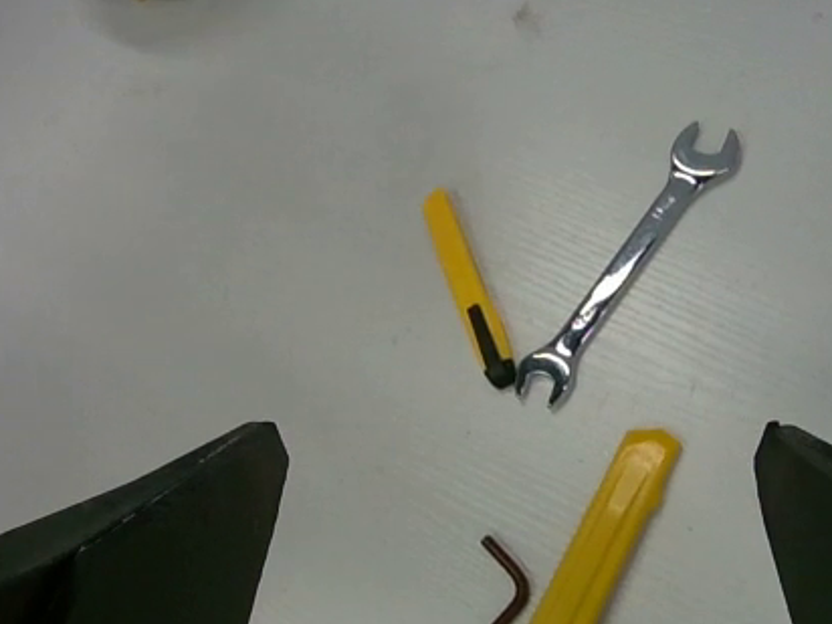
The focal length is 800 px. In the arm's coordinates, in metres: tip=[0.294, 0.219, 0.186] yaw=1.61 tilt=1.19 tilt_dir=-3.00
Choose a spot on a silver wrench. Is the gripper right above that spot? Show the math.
Silver wrench: at (693, 170)
Going straight down, the gripper lands at: (637, 520)
Offset right in the picture ≈ 0.033 m
Offset up in the picture ≈ 0.149 m
Picture right, in the arm's axes = (cos(yaw), sin(yaw)) = (cos(1.61), sin(1.61)) = (-0.039, 0.999)
Picture up, in the arm's axes = (-sin(yaw), cos(yaw)) = (-0.999, -0.039)
Move = offset right * picture right + offset up * picture up = 0.033 * (-0.039, 0.999) + 0.149 * (-0.999, -0.039) = (-0.150, 0.027) m
New position = tip + move = (0.294, 0.219) + (-0.150, 0.027) = (0.144, 0.246) m
Distance to move = sqrt((-0.150)^2 + 0.027^2) = 0.152 m
Lined up (within 0.02 m)? 0.152 >= 0.02, so no
